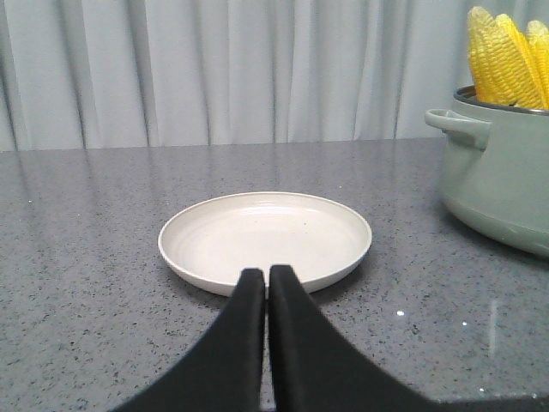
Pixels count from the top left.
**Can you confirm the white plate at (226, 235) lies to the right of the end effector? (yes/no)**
No.

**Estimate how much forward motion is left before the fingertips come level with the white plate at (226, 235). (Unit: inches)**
11.3 inches forward.

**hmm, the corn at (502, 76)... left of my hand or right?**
I'd say right.

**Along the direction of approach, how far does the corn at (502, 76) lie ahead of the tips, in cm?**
About 29.1 centimeters.

